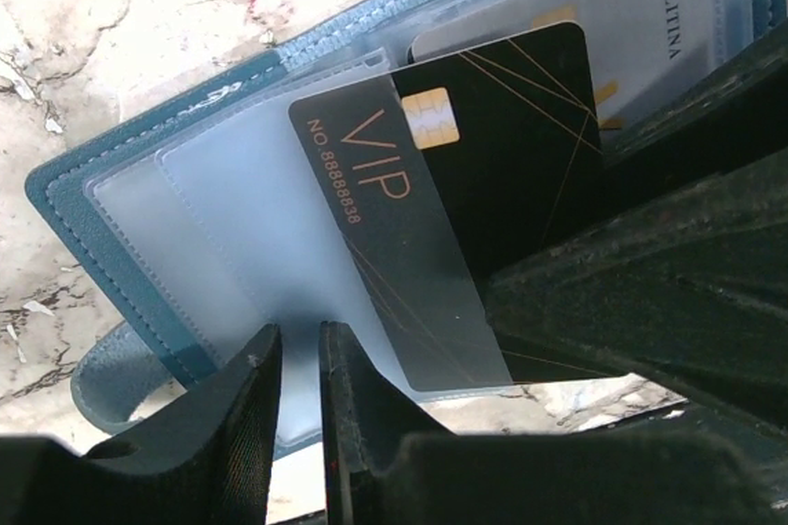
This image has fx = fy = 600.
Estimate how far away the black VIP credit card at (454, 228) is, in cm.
12.1
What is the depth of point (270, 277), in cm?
14.0
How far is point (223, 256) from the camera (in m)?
0.136
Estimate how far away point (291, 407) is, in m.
0.163
